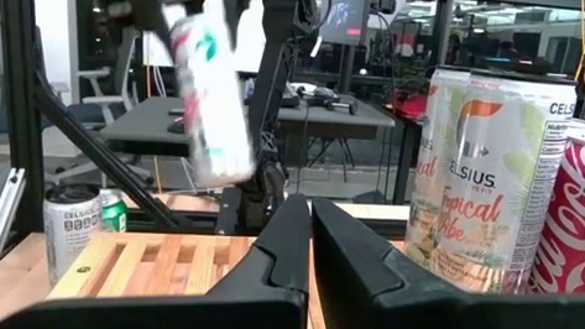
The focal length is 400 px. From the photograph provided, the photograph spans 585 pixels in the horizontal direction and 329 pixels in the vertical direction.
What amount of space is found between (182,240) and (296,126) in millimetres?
785

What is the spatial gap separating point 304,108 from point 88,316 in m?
1.148

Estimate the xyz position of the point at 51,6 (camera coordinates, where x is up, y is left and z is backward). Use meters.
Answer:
(1.331, 2.040, -3.234)

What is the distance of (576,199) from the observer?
0.235 meters

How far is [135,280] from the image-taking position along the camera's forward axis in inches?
11.09

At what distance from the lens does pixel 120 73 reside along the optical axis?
3.169 meters

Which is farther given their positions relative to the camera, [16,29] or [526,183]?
[16,29]

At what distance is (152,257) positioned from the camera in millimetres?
316

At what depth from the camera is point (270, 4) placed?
24.31 inches

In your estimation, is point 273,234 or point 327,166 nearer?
point 273,234

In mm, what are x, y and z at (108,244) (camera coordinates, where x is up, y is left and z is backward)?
(-63, 147, -318)

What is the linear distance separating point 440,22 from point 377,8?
251.5 cm

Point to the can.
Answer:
(212, 93)

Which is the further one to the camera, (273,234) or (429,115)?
(429,115)

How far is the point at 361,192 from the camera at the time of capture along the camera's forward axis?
325.1 centimetres

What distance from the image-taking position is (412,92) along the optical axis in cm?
277.2

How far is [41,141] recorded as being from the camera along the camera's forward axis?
0.625 meters

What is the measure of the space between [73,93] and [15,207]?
3304 mm
